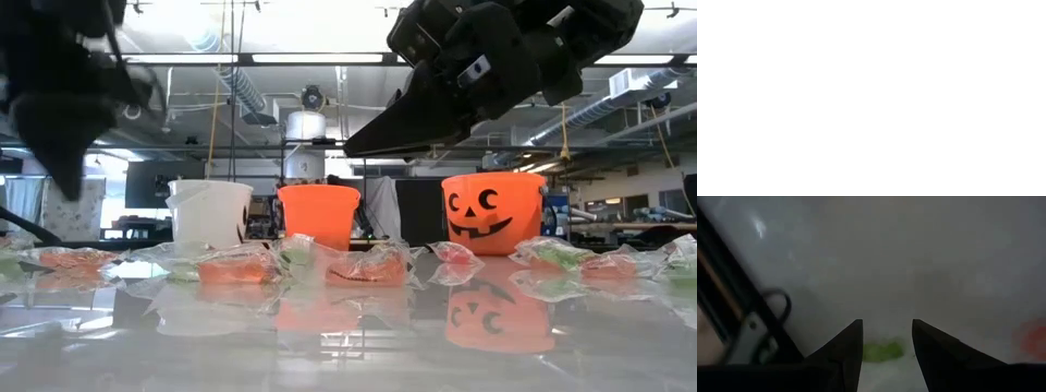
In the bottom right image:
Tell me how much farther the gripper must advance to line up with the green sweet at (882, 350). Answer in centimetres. 5.0
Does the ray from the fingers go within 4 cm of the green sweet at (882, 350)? no
